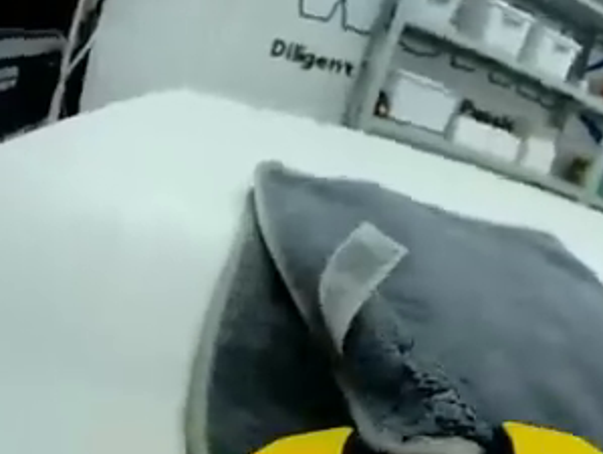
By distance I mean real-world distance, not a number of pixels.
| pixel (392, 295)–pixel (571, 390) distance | 12 cm |
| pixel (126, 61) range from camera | 233 cm |
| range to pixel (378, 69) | 200 cm |
